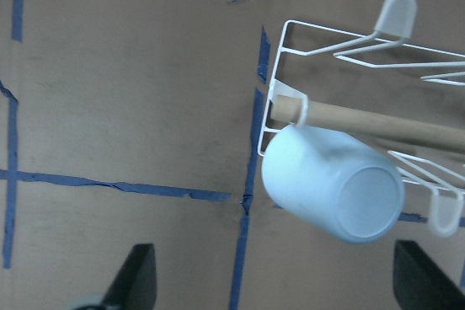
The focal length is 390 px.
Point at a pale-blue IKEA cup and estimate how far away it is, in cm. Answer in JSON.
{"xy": [323, 175], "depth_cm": 23.8}
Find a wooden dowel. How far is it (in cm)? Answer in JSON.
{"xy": [328, 116], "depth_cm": 20.6}
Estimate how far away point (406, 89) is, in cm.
38.2
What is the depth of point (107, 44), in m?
0.374
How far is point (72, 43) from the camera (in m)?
0.374
